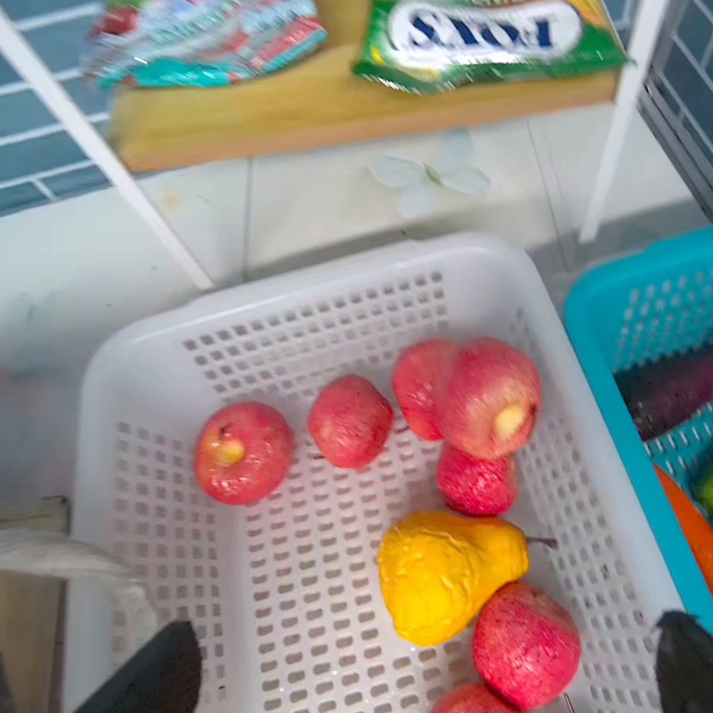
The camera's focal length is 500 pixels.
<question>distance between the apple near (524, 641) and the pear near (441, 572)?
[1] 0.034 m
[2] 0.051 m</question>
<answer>2</answer>
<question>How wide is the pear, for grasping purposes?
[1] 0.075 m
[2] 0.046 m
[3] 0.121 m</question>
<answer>1</answer>
